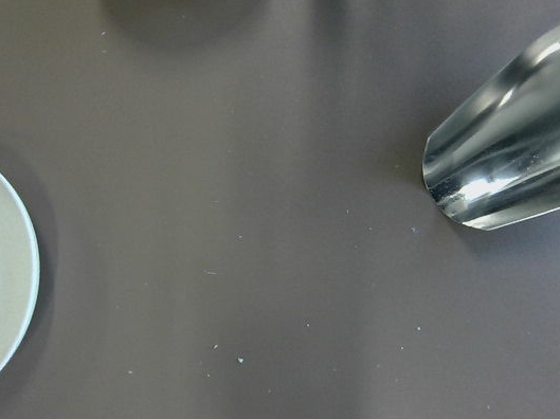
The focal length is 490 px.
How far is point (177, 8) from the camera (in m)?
0.360
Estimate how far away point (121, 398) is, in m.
0.342
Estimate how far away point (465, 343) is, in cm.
30.5
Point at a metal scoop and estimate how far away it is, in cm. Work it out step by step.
Pixel: (519, 153)
Endpoints: (506, 66), (554, 210)
Span in pixels = sqrt((554 - 506)^2 + (210 - 66)^2) = 152 px
True span: about 9.2 cm
Depth = focal length * true span / span in pixels = 490 * 9.2 / 152 = 29.7 cm
